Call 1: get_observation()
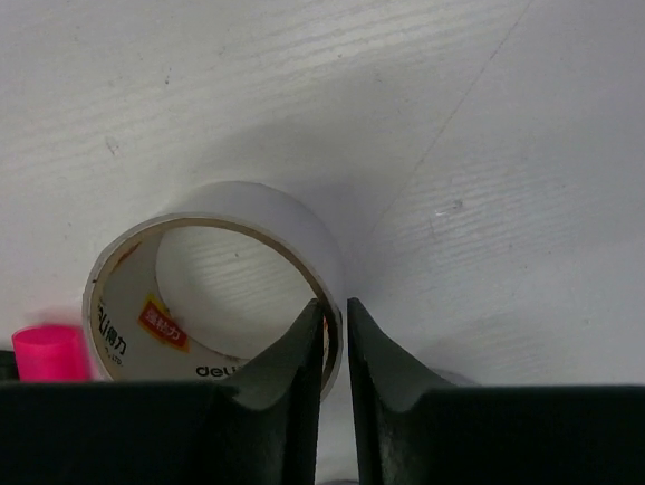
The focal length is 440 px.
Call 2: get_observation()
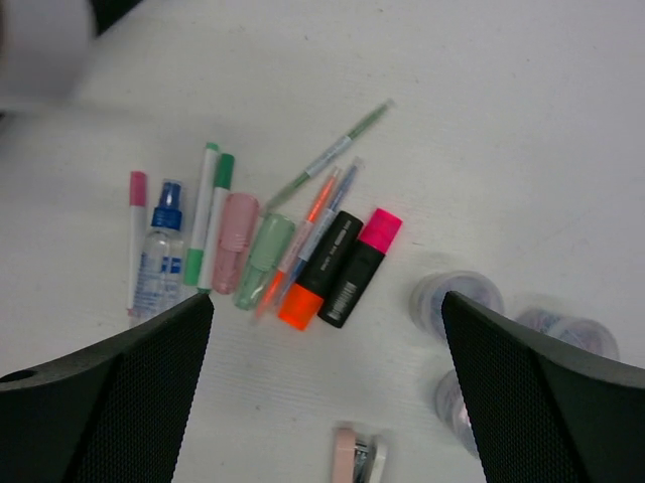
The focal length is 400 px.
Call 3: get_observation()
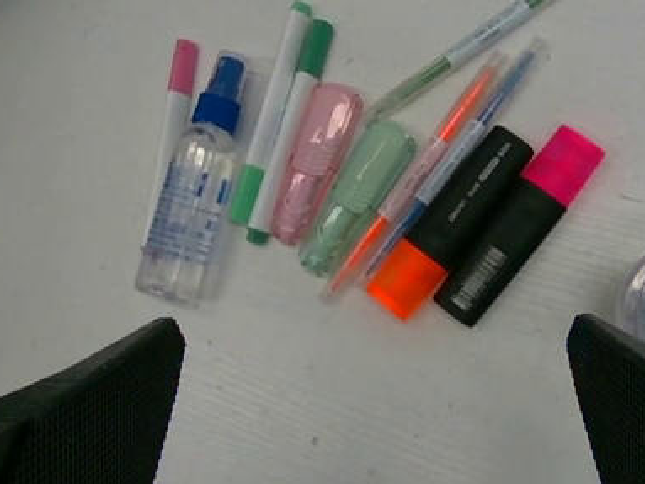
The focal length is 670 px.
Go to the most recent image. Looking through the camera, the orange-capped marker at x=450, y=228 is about 31.2 centimeters away.
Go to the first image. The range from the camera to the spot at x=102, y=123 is 16.7 centimeters.
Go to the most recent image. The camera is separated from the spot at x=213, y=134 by 34.5 centimeters.
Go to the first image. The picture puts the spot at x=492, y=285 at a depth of 17.7 centimeters.
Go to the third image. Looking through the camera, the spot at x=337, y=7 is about 35.7 centimeters away.
